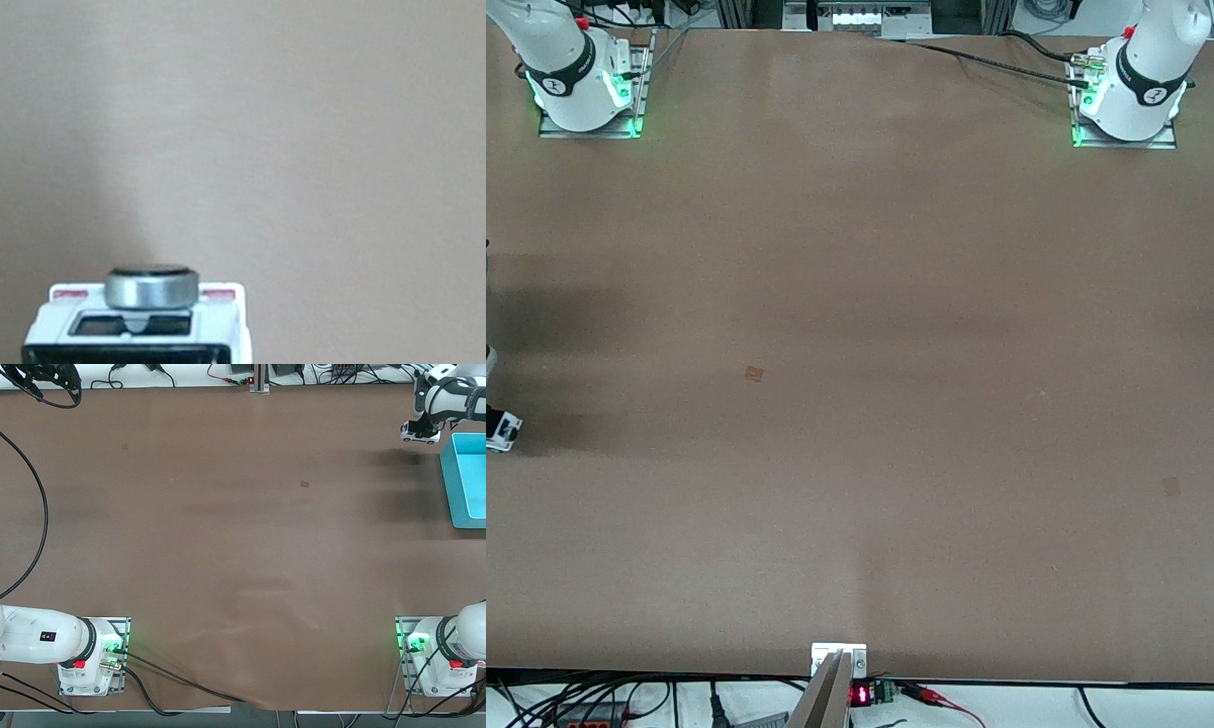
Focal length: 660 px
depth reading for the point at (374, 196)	30 cm.
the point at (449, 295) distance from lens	31 cm.
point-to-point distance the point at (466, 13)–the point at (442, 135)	5 cm.
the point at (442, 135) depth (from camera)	31 cm.
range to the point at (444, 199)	31 cm.
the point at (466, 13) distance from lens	31 cm.
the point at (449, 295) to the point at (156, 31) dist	18 cm.
